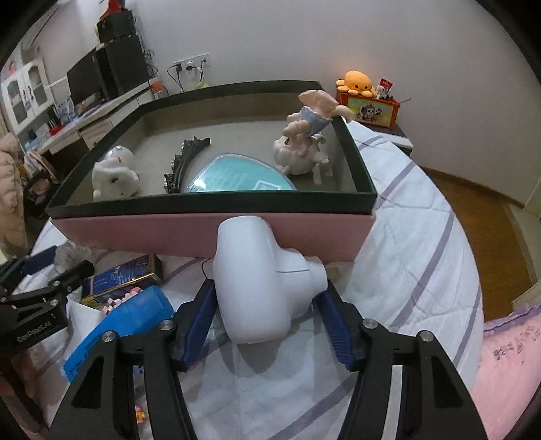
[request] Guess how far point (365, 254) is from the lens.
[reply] Roughly 130 millimetres.
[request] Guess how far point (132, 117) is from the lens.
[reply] Roughly 235 millimetres.
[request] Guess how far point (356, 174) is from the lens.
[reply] Roughly 107 millimetres.
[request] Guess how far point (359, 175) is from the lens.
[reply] Roughly 103 millimetres.
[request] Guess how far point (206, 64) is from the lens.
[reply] Roughly 896 millimetres.
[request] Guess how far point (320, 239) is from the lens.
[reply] Roughly 111 millimetres.
